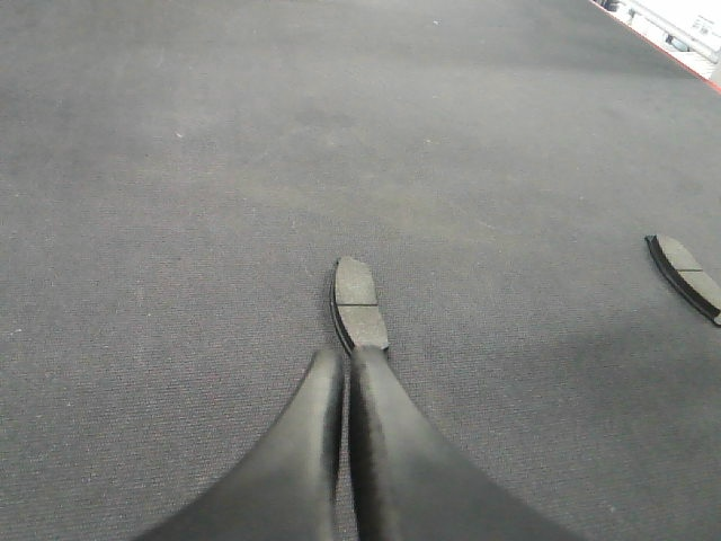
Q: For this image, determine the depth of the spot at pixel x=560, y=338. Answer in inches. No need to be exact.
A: 18
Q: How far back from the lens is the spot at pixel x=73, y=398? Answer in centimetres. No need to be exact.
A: 34
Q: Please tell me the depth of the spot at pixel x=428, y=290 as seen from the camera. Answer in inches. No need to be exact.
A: 18
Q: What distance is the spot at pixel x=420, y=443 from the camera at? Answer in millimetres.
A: 79
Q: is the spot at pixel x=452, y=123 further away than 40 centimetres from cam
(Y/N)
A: Y.
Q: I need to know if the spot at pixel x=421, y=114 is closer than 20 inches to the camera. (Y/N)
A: N.
